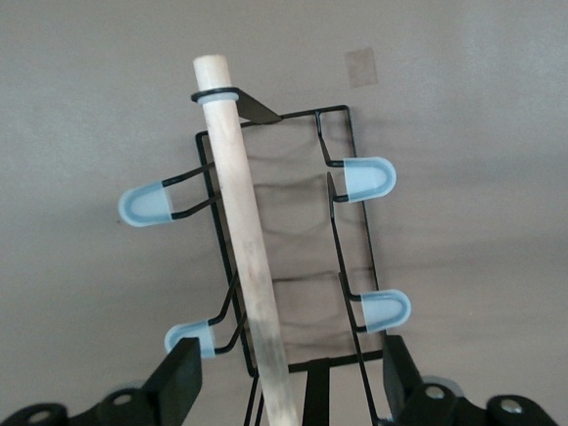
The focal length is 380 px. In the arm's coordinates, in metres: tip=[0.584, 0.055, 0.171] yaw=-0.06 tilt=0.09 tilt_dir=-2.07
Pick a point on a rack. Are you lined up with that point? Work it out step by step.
Rack: at (334, 223)
Spot straight below the gripper: (312, 241)
Offset right in the image ≈ 0.019 m
Offset up in the image ≈ 0.016 m
Image right, in the arm's axes = (cos(yaw), sin(yaw)) = (cos(-0.06), sin(-0.06)) = (0.998, -0.060)
Image up, in the arm's axes = (-sin(yaw), cos(yaw)) = (0.060, 0.998)
Move = offset right * image right + offset up * image up = 0.019 * (0.998, -0.060) + 0.016 * (0.060, 0.998) = (0.020, 0.015) m
Goal = tip + move = (0.584, 0.055) + (0.020, 0.015) = (0.604, 0.070) m
Length of the move = sqrt(0.020^2 + 0.015^2) = 0.025 m
Lined up (within 0.02 m)? 0.025 >= 0.02, so no
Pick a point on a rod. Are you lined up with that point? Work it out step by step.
Rod: at (250, 251)
Spot straight below the gripper: (312, 241)
Offset right in the image ≈ -0.017 m
Offset up in the image ≈ 0.044 m (measured in the arm's xy plane; from this camera angle, the point appears below the landing spot)
Image right, in the arm's axes = (cos(yaw), sin(yaw)) = (cos(-0.06), sin(-0.06)) = (0.998, -0.060)
Image up, in the arm's axes = (-sin(yaw), cos(yaw)) = (0.060, 0.998)
Move = offset right * image right + offset up * image up = -0.017 * (0.998, -0.060) + 0.044 * (0.060, 0.998) = (-0.014, 0.045) m
Goal = tip + move = (0.584, 0.055) + (-0.014, 0.045) = (0.570, 0.100) m
Length of the move = sqrt((-0.014)^2 + 0.045^2) = 0.047 m
Lined up (within 0.02 m)? 0.047 >= 0.02, so no
